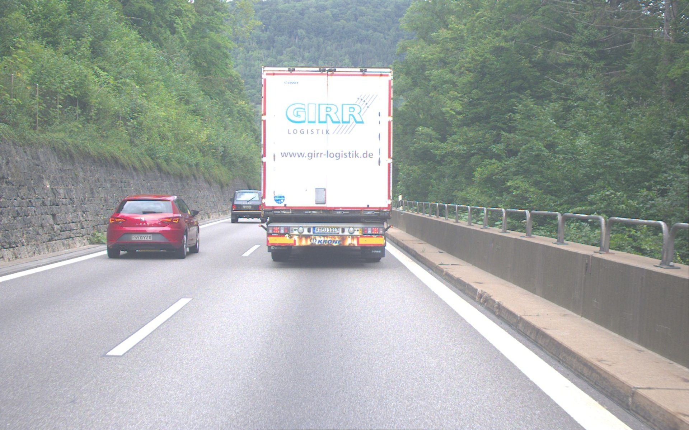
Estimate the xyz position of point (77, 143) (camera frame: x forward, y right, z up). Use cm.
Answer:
(3334, -718, 180)

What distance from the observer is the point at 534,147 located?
160 feet

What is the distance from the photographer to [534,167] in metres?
49.2

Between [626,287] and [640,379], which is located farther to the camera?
[626,287]

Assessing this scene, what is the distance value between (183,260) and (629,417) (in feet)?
60.2

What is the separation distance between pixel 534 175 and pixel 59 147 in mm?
20933

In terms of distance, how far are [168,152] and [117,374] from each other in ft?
133

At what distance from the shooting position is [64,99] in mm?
34345

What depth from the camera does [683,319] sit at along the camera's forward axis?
10.0 meters

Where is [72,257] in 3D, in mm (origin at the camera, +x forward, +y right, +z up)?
(26393, -5794, -1006)

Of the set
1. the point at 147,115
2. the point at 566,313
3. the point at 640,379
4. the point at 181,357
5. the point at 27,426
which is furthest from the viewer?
the point at 147,115

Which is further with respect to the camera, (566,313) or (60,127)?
(60,127)

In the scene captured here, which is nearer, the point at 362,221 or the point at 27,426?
the point at 27,426

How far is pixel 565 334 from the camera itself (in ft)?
38.7

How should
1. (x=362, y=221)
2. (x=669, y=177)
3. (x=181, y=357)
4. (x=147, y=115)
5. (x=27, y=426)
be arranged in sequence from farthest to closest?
1. (x=147, y=115)
2. (x=669, y=177)
3. (x=362, y=221)
4. (x=181, y=357)
5. (x=27, y=426)

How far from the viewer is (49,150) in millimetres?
30116

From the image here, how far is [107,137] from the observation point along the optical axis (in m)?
38.4

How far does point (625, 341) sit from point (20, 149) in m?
18.9

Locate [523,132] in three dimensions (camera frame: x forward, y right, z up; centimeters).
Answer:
(5094, 752, 324)

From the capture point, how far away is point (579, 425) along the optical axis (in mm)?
7964

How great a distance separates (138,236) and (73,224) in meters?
5.30

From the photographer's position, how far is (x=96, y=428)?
7815 mm

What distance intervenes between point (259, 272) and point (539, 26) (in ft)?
120
